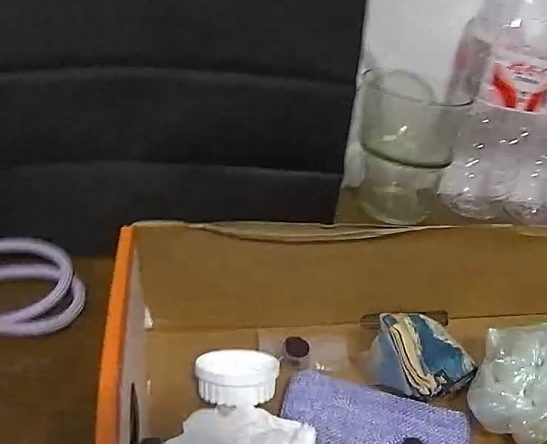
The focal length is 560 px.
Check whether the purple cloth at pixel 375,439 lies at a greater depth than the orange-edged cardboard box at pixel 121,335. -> yes
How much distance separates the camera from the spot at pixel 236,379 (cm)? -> 25.1cm
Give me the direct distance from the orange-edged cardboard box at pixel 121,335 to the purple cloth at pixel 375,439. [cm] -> 13.0cm
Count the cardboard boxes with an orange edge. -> There is one cardboard box with an orange edge.
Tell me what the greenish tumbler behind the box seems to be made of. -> It seems to be made of clear, slightly green-tinted glass.
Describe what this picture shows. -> An open cardboard box with an orange edge holds a purple cloth, a white-capped item, a crumpled blue and cream packet and a translucent plastic bag, with a pale purple looped object to its left and a black padded surface, a greenish glass and clear plastic bottles behind it.
